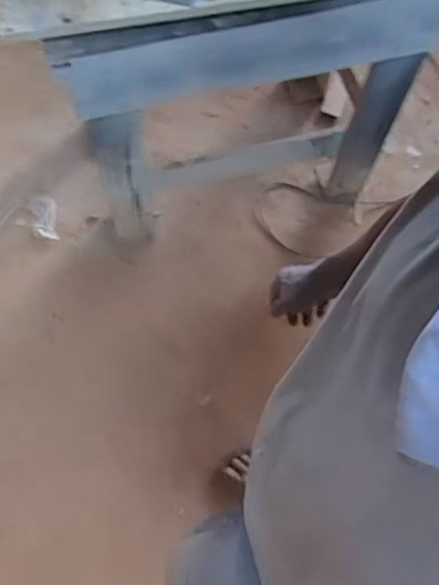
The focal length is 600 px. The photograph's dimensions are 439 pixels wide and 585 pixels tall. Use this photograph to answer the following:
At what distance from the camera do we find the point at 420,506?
0.264 m

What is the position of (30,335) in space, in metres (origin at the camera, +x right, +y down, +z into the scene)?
(-0.474, 0.106, 1.507)

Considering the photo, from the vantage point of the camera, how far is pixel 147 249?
1.633 m

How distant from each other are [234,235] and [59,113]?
0.666 meters

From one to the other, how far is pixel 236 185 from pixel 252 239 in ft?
0.520

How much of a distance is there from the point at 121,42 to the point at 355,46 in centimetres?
44.5

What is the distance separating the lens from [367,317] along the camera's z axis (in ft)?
1.232

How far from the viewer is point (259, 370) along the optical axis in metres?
1.515

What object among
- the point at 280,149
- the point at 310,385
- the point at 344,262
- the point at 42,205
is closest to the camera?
the point at 310,385

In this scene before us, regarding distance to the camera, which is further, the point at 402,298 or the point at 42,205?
the point at 42,205

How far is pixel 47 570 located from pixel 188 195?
978 millimetres

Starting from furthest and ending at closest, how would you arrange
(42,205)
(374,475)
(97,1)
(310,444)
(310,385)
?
1. (42,205)
2. (97,1)
3. (310,385)
4. (310,444)
5. (374,475)

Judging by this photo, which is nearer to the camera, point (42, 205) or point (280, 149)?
point (280, 149)

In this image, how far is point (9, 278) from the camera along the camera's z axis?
1.563 metres

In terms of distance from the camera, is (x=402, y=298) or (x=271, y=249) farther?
(x=271, y=249)

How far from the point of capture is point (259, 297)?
1.613 m

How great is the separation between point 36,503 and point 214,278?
701 mm

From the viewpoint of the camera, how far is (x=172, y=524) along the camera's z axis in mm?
1392

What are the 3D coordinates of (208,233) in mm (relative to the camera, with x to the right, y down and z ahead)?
(-32, -164, 1660)

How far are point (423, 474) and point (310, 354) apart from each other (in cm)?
24.0

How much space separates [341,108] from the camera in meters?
1.781

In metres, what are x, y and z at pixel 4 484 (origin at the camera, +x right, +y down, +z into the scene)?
(-0.497, 0.441, 1.406)

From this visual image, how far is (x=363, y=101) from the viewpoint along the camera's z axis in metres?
1.291
